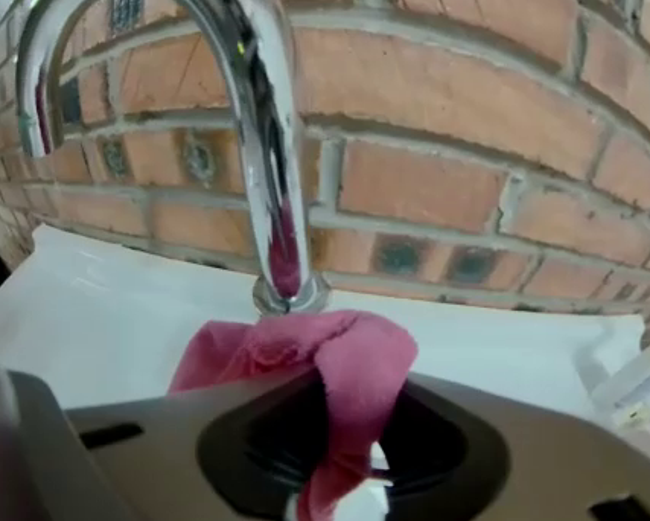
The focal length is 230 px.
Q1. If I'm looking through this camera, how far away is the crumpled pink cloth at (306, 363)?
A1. 9.5 cm.

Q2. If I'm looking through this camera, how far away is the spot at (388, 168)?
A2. 13.4 cm.

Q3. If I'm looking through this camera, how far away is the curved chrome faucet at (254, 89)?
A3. 5.2 cm.

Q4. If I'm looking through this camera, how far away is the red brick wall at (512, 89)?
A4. 8.4 cm.

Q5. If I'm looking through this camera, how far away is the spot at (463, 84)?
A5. 9.2 cm.

